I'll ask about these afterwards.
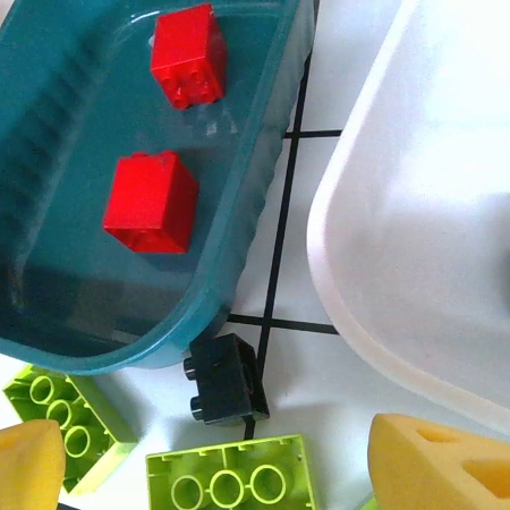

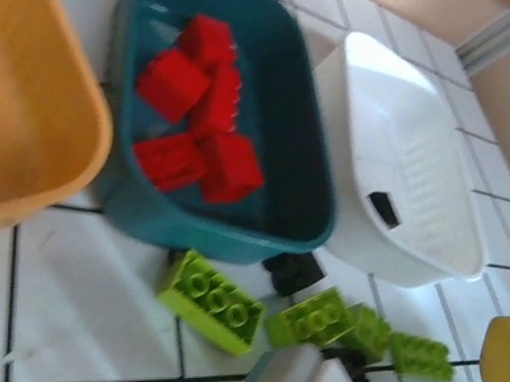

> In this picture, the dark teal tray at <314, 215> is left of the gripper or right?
My answer: right.
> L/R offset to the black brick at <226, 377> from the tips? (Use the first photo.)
My estimate is 7 mm to the right.
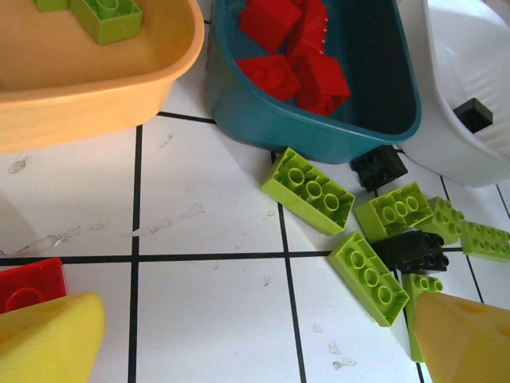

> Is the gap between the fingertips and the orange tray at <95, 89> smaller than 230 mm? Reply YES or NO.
YES
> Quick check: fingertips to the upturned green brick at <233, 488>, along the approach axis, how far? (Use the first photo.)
Approximately 48 mm.
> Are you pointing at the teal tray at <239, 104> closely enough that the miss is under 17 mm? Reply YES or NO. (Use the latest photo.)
NO
